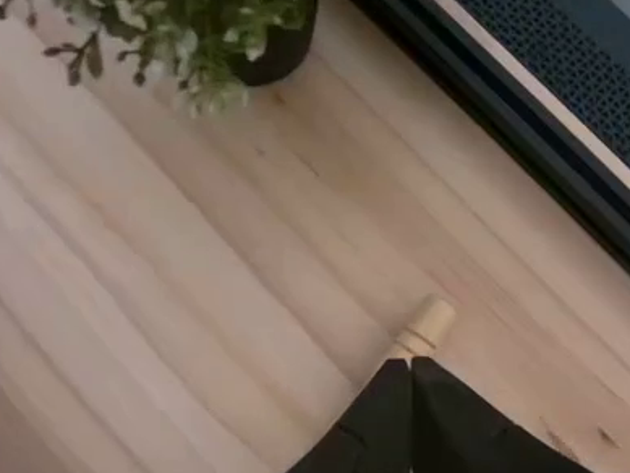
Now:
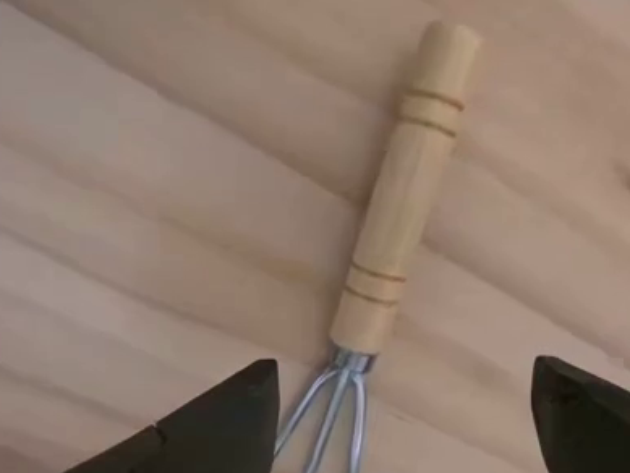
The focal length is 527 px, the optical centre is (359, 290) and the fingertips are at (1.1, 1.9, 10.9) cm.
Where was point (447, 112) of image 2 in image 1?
[424, 347]
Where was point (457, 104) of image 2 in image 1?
[431, 344]
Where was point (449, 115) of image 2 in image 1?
[424, 349]
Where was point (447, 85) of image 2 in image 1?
[425, 330]
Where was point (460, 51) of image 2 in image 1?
[436, 314]
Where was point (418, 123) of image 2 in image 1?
[404, 348]
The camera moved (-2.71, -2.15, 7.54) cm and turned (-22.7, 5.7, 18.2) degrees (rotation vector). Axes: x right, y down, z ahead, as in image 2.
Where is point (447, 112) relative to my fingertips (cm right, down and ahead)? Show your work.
In image 1: (424, 347)
Lens distortion: small
Corrected for the turn = (424, 347) rotated by (22.7, -5.7, -18.2) degrees = (354, 122)
Disparity in x = 354 - 447 = -93 px
Pixels from centre = 354 - 359 = -5 px
Depth = (focal length · move right - pixels from centre · move ahead) / disparity = (527 · (-2.71) - (-5) · 7.54) / (-93) = (-1428.17 - (-37.7)) / (-93) = -1390.47 / (-93) = 15.0 cm
Right of the camera = (x - centre x) · depth / focal length = (447 - 359) · 15.0 / 527 = 2.5 cm
Down from the camera = (y - centre y) · depth / focal length = (112 - 290) · 15.0 / 527 = -5.1 cm
From the fingertips = (right, down, depth) - fingertips = (2.5, -5.1, 15.0) - (1.1, 1.9, 10.9) = (1.4, -7.0, 4.1) cm
Between the fingers? no
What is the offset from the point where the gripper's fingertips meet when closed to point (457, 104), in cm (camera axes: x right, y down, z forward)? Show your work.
In image 1: (431, 344)
Lens distortion: small
Corrected for the turn = (431, 344) rotated by (22.7, -5.7, -18.2) degrees = (360, 116)
Disparity in x = 360 - 457 = -97 px
Pixels from centre = 360 - 359 = 1 px
Depth = (focal length · move right - pixels from centre · move ahead) / disparity = (527 · (-2.71) - 1 · 7.54) / (-97) = (-1428.17 - 7.54) / (-97) = -1435.71 / (-97) = 14.8 cm
Right of the camera = (x - centre x) · depth / focal length = (457 - 359) · 14.8 / 527 = 2.8 cm
Down from the camera = (y - centre y) · depth / focal length = (104 - 290) · 14.8 / 527 = -5.2 cm
From the fingertips = (right, down, depth) - fingertips = (2.8, -5.2, 14.8) - (1.1, 1.9, 10.9) = (1.7, -7.1, 3.9) cm
Between the fingers? no
